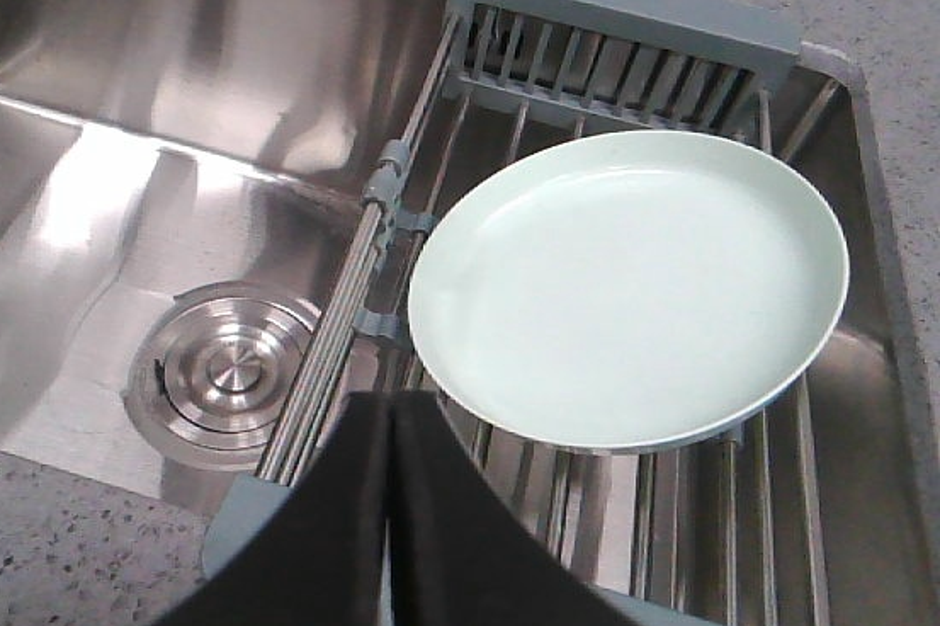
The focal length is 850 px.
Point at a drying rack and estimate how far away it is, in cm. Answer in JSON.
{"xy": [571, 48], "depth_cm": 49.3}
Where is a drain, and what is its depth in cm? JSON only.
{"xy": [216, 363], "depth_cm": 53.7}
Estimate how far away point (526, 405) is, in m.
0.354
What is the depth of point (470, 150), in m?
0.546
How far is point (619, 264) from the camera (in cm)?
39.9
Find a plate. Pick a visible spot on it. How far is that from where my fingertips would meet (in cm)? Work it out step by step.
Where the fingertips would meet: at (391, 459), depth ~ 12.0 cm
Plate: at (628, 290), depth ~ 38.8 cm
Ahead = object depth - fingertip depth = 38.8 - 12.0 = 26.8 cm
Right of the fingertips ~ 10.8 cm
Down from the fingertips ~ -1.1 cm
Distance = sqrt(ahead**2 + right**2 + down**2) = sqrt(26.8**2 + 10.8**2 + (-1.1)**2) = 28.9 cm
